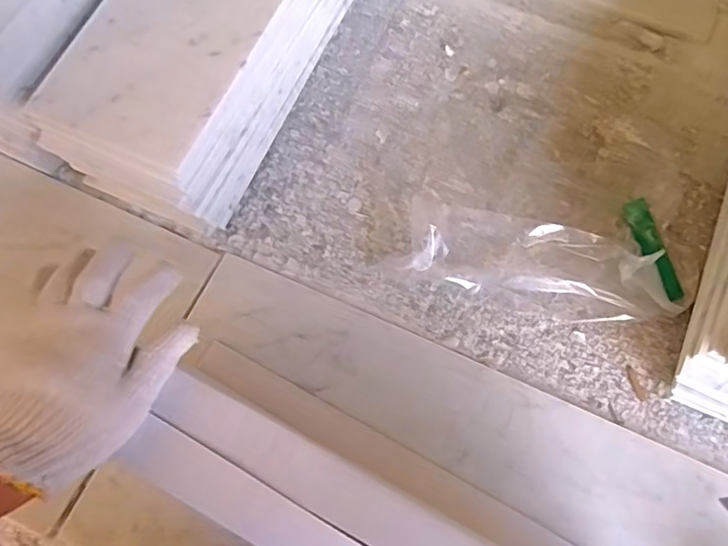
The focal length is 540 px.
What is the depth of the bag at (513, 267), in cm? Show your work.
Edges: (409, 245), (682, 308)
Actual size ≈ 28.7 cm
Size in pixels = √((682 - 409)² + (308 - 245)²) = 280 px
Depth = focal length · actual size / size in pixels = 540 · 28.7 / 280 = 55.4 cm
